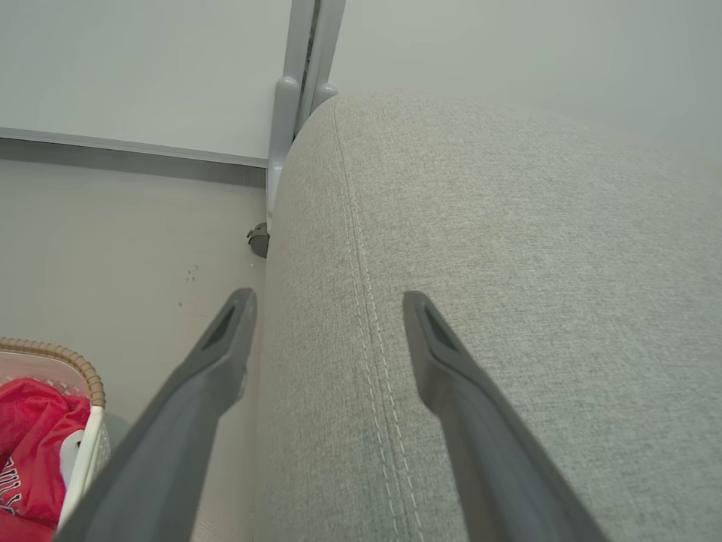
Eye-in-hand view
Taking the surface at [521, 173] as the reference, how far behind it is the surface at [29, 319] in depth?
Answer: 160 millimeters.
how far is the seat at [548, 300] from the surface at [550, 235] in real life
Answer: 54 millimeters.
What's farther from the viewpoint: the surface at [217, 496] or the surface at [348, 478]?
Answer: The surface at [217, 496].
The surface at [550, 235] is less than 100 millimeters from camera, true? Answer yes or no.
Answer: No.
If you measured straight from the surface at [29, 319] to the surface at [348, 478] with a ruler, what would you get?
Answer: 526 millimeters.
